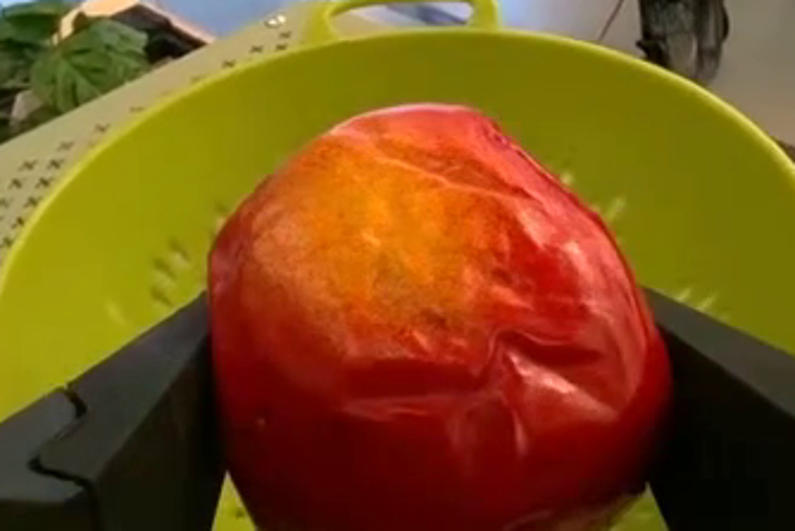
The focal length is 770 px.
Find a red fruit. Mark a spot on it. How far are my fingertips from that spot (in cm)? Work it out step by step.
Where the fingertips would meet: pixel (440, 316), depth ~ 10.9 cm
Red fruit: pixel (441, 358), depth ~ 7.5 cm
Forward = object depth - fingertip depth = 7.5 - 10.9 = -3.4 cm
Right of the fingertips ~ -0.3 cm
Down from the fingertips ~ -0.2 cm
Straight-line distance = sqrt(forward**2 + right**2 + down**2) = sqrt((-3.4)**2 + (-0.3)**2 + (-0.2)**2) = 3.4 cm
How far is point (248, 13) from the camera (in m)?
2.708
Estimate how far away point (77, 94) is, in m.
0.445
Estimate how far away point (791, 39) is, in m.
2.156
